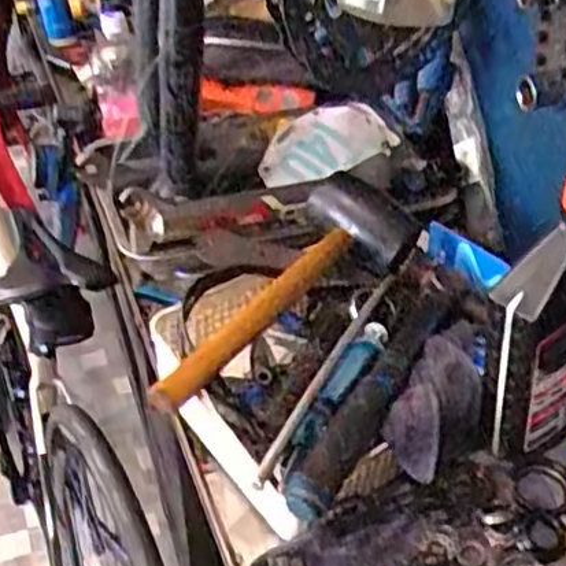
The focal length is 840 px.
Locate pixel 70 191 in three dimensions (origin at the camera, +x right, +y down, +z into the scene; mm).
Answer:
(-296, -126, 1216)

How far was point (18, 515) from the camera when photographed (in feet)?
5.83

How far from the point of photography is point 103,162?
917mm

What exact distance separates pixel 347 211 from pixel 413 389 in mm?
231

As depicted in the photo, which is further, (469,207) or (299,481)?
(469,207)

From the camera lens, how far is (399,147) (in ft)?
3.26

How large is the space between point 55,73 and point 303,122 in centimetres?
64.1

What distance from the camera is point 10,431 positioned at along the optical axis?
1.51 meters

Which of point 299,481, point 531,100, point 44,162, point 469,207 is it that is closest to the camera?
point 299,481

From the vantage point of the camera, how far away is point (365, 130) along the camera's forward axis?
3.351ft

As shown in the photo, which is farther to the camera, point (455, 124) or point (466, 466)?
point (455, 124)

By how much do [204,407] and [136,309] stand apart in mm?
363

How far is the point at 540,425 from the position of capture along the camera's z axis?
28.28 inches

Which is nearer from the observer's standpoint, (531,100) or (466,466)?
(466,466)

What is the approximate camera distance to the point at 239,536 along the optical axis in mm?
715

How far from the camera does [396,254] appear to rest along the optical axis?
0.85 metres

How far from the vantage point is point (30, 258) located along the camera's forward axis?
1.05m

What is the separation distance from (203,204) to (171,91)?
12.4 cm

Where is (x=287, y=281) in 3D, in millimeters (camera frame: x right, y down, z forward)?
(5, -1, 798)

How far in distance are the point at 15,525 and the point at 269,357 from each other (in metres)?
1.15

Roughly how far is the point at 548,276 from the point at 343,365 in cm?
18.3

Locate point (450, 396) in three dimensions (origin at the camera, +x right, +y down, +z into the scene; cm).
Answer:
(14.2, 9.6, 69.6)

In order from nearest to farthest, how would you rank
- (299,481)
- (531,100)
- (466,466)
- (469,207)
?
(299,481)
(466,466)
(531,100)
(469,207)
